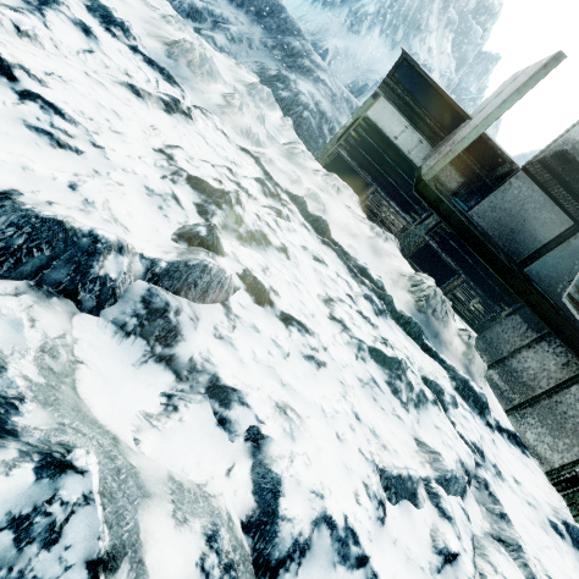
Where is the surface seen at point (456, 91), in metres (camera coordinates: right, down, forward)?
(19.61, -23.44, 44.44)

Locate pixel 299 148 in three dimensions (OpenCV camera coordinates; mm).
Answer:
(275, -3800, 10197)

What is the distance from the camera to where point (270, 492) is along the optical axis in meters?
1.74

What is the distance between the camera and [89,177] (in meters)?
2.43

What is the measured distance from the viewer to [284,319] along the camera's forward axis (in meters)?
3.00

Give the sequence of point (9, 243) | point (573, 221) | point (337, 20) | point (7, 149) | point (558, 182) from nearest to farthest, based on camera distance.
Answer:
point (9, 243) < point (7, 149) < point (558, 182) < point (573, 221) < point (337, 20)

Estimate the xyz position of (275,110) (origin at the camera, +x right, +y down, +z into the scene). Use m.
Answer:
(-0.48, -6.04, 12.70)

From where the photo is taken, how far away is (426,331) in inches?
305

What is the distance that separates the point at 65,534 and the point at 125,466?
0.38 meters

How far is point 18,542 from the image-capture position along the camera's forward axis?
37.5 inches

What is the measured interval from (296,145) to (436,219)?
14.3 feet

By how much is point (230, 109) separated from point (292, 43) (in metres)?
11.7

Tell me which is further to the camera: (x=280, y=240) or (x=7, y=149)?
(x=280, y=240)

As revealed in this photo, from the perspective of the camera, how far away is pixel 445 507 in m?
2.68

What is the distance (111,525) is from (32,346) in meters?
0.70

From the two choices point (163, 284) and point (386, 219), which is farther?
point (386, 219)

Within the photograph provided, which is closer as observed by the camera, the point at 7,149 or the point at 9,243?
the point at 9,243

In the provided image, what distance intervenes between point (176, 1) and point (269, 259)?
14278 mm

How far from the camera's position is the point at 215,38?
13585 millimetres

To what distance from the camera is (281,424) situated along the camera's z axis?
2.11 m

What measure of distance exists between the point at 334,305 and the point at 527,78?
17.8 feet

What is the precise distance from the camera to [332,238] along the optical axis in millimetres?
7274

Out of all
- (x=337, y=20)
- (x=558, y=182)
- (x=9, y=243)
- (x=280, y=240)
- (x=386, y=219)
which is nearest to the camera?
(x=9, y=243)
